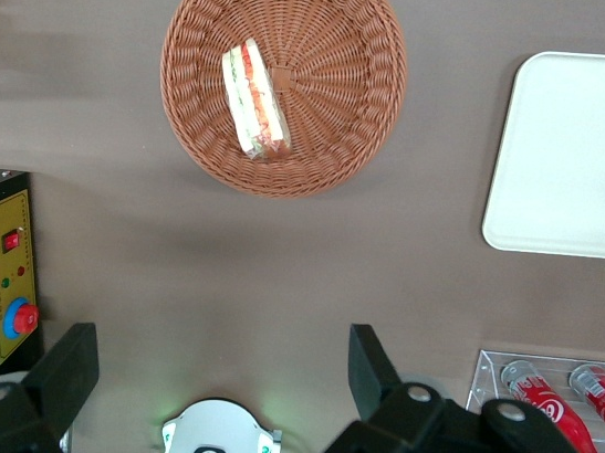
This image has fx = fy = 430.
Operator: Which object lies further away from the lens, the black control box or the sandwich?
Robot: The black control box
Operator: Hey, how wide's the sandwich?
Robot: Around 5.3 cm
